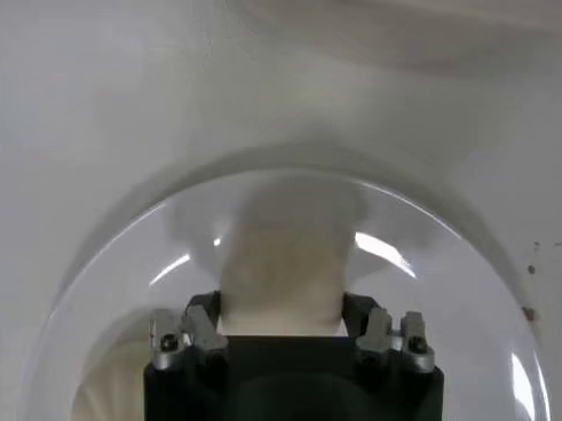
Q: How far back from the lens is the plate at (442, 247)? Roughly is fine. Reply in plain English.
A: The plate at (442, 247) lies at roughly 9 inches from the camera.
Q: Say how far the plate at (442, 247) is from the bun at (279, 263). Roughly is fine. Reply in plain English.
A: Straight-line distance, the plate at (442, 247) to the bun at (279, 263): 4 inches.
Q: What's the range from the camera to pixel (334, 191)? Roughly is fine. Reply in plain English.
A: In camera coordinates, pixel (334, 191) has a depth of 9 inches.
Q: Where along the depth axis is pixel (315, 190), counting from the camera? Roughly is fine. Reply in plain English.
A: From where the picture was taken, pixel (315, 190) is about 9 inches away.
Q: Estimate the camera's range to the bun at (279, 263). Roughly is fine. Reply in plain English.
A: The bun at (279, 263) has a depth from the camera of 8 inches.
